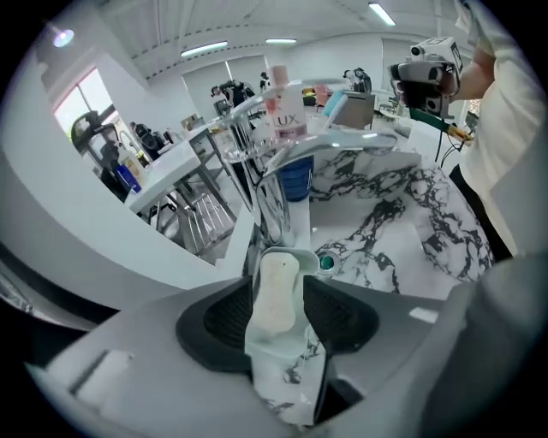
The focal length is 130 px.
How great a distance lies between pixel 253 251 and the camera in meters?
0.175

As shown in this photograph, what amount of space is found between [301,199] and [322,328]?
0.214 meters

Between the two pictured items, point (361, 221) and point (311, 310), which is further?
point (361, 221)

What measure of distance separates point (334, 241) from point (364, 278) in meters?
0.115

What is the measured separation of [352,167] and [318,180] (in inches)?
3.88

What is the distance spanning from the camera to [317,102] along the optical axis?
335.7cm

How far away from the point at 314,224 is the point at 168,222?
135.6cm

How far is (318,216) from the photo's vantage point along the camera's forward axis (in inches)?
14.67

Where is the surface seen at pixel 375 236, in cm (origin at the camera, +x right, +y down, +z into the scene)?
(26.5, 5.3, 29.3)

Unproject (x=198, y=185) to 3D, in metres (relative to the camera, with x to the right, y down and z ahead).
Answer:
(-1.219, -0.499, 1.829)

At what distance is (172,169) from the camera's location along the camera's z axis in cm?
47.5

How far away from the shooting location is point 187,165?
19.05 inches

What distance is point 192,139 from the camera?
1075 mm

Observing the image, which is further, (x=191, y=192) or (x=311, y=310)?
(x=191, y=192)

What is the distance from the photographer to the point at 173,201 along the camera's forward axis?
117.3cm

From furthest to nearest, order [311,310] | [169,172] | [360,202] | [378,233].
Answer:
[169,172]
[360,202]
[378,233]
[311,310]

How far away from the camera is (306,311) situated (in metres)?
0.083

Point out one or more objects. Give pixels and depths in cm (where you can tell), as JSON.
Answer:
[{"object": "light soap dish", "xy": [301, 256]}, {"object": "chrome faucet", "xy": [276, 204]}, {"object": "teal drain", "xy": [325, 263], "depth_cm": 29.1}]
